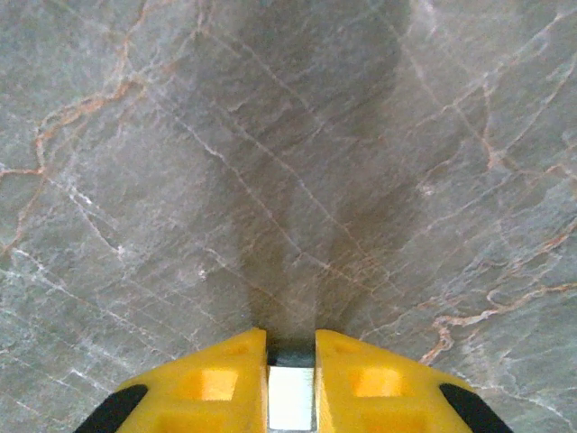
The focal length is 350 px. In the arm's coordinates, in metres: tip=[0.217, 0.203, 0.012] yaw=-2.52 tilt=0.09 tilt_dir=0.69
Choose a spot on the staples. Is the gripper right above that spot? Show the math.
Staples: pixel (291, 360)
Going straight down, the gripper lands at: (293, 346)
Offset right in the image ≈ 0.000 m
Offset up in the image ≈ -0.004 m
Image right, in the arm's axes = (cos(yaw), sin(yaw)) = (cos(-2.52), sin(-2.52)) = (-0.813, -0.582)
Image up, in the arm's axes = (-sin(yaw), cos(yaw)) = (0.582, -0.813)
Move = offset right · image right + offset up · image up = 0.000 · (-0.813, -0.582) + (-0.004) · (0.582, -0.813) = (-0.002, 0.003) m
Target = tip + move = (0.217, 0.203) + (-0.002, 0.003) = (0.215, 0.206) m
Length of the move = √((-0.002)² + 0.003²) = 0.004 m
Lined up (within 0.02 m)? 0.004 < 0.02, so yes
